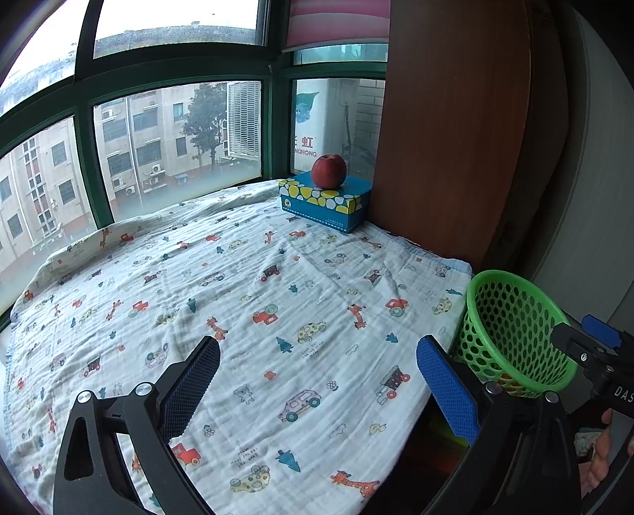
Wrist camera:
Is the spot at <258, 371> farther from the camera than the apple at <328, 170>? no
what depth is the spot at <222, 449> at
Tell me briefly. That's 7.8 inches.
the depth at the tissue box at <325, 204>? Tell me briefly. Somewhere near 21.7 inches.
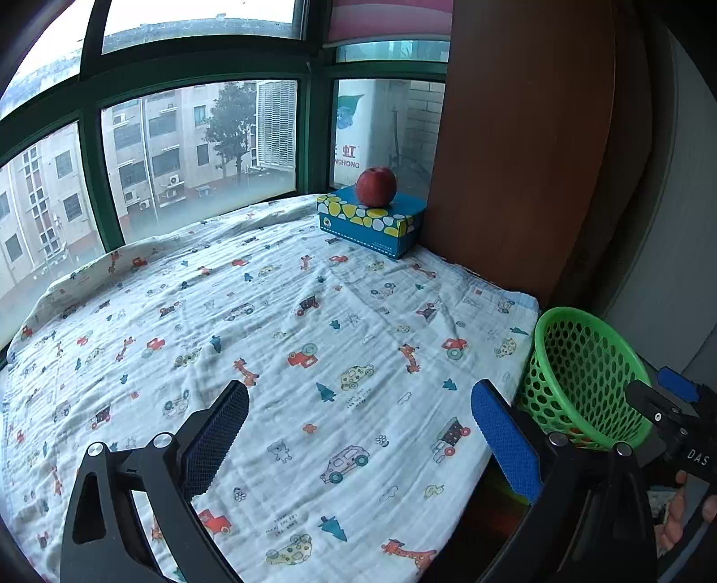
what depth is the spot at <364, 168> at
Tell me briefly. That's 38.5 inches.
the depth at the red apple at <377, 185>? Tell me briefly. Somewhere near 20.0 inches.
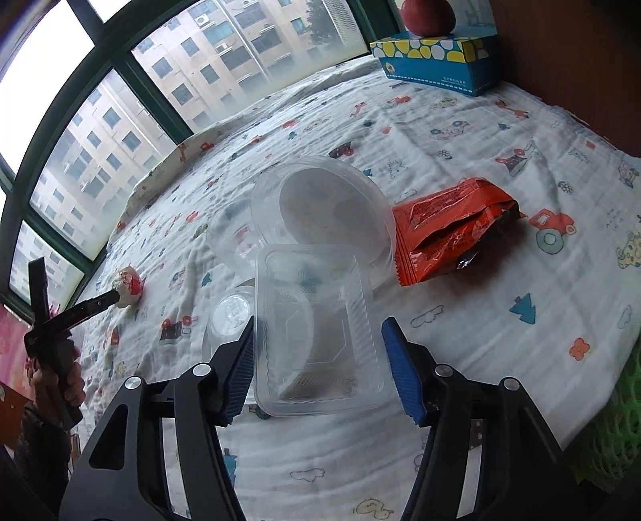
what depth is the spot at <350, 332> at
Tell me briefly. That's 5.1 inches.
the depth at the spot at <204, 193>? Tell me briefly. Somewhere near 15.3 inches.
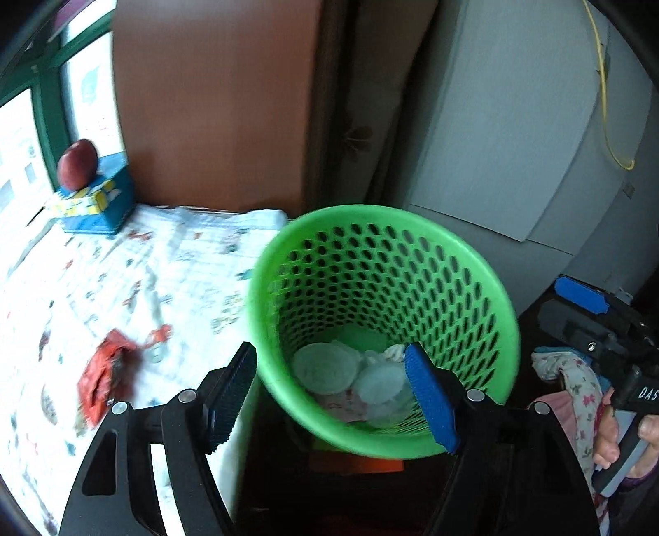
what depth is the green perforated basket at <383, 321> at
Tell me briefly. That's 16.6 inches.
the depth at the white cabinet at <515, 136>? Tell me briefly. Somewhere near 13.8 inches.
